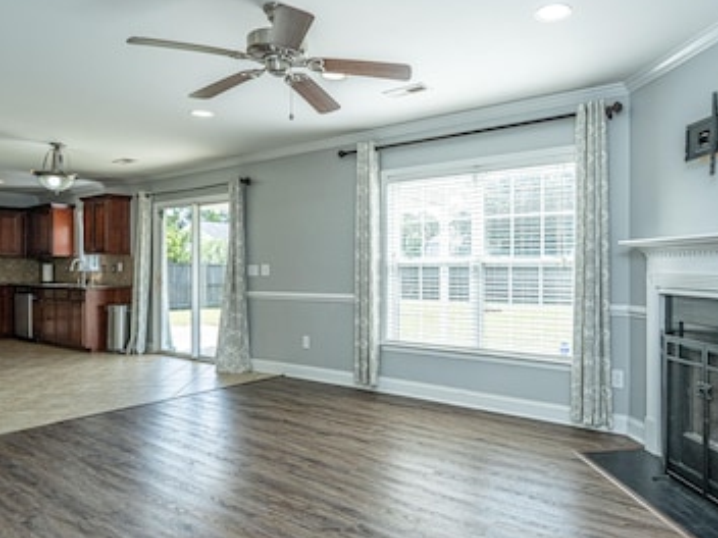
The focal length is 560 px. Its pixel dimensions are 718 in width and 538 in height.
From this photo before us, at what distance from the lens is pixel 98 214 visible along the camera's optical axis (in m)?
8.87

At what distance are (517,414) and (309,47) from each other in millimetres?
3244

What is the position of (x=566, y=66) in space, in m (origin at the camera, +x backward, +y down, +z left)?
(-3.62, -1.38, -1.41)

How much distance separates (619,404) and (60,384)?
5592mm

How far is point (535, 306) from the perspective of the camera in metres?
4.48

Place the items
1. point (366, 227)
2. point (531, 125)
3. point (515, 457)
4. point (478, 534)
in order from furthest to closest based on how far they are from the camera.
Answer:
1. point (366, 227)
2. point (531, 125)
3. point (515, 457)
4. point (478, 534)

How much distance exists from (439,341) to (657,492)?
2.41 m

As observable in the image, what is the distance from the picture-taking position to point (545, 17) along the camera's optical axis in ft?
9.46

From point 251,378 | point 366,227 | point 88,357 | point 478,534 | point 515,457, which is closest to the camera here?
point 478,534

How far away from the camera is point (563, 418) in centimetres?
431

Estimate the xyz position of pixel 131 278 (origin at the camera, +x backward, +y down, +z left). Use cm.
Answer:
(-895, 11, 336)

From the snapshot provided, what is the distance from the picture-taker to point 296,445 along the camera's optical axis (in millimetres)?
4044

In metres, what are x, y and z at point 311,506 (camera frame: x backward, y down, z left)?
(-3.05, 1.24, 0.23)

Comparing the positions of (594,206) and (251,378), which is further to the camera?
(251,378)

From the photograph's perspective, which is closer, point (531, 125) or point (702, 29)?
point (702, 29)

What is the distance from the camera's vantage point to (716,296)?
9.46 feet

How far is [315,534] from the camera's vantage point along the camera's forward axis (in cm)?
274

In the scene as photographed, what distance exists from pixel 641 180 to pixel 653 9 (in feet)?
4.47

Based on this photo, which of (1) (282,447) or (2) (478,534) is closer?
(2) (478,534)

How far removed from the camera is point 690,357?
309 centimetres

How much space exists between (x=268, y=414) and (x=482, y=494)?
2.28 m

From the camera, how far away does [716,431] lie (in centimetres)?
283

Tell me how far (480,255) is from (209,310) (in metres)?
4.30
